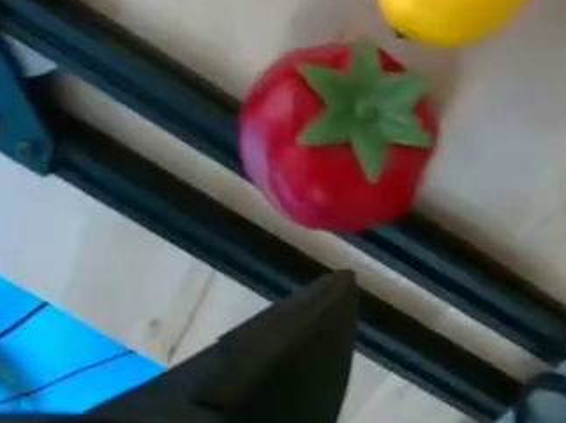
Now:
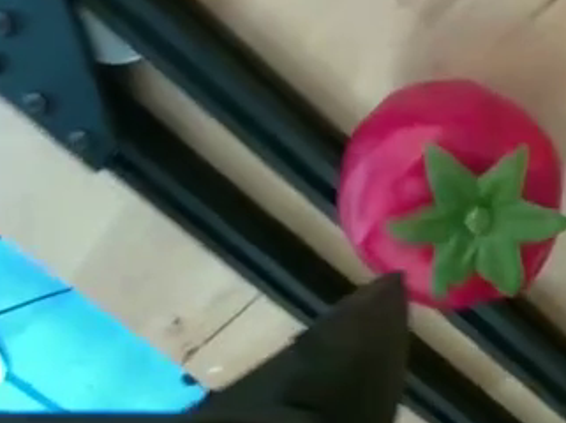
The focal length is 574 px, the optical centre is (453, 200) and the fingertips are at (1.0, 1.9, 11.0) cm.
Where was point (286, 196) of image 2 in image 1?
[205, 166]
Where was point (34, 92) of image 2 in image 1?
out of view
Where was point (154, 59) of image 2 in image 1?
[72, 66]
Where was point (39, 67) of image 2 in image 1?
out of view
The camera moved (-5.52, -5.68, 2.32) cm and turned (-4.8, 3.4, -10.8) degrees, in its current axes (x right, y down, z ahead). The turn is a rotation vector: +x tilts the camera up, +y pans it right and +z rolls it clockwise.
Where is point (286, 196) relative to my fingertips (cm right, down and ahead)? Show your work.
Same point in image 1: (205, 166)
Lens distortion: small
Without the rotation = (205, 166) rotated by (4.8, -3.4, 10.8) degrees = (176, 65)
Disparity in y = 65 - 196 = -131 px
Pixels from centre = 65 - 200 = -135 px
Depth = (focal length × move down - pixels from centre × move ahead) / disparity = (574 × (-5.68) - (-135) × 2.32) / (-131) = (-3260.32 - (-313.2)) / (-131) = -2947.12 / (-131) = 22.5 cm
Right of the camera = (x - centre x) × depth / focal length = (286 - 453) × 22.5 / 574 = -6.5 cm
Down from the camera = (y - centre y) × depth / focal length = (196 - 200) × 22.5 / 574 = -0.2 cm
From the fingertips = (right, down, depth) - fingertips = (-6.5, -0.2, 22.5) - (1.0, 1.9, 11.0) = (-7.5, -2.1, 11.5) cm
Between the fingers? no
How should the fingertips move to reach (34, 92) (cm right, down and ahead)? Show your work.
Same point in image 1: out of view, so can't triangulate
Depth ≈ 20.4 cm
Right of the camera ≈ -15.1 cm
Down from the camera ≈ -3.9 cm
From the fingertips = (right, down, depth) - fingertips = (-15.1, -3.9, 20.4) - (1.0, 1.9, 11.0) = (-16.1, -5.8, 9.4) cm
Between the fingers? no
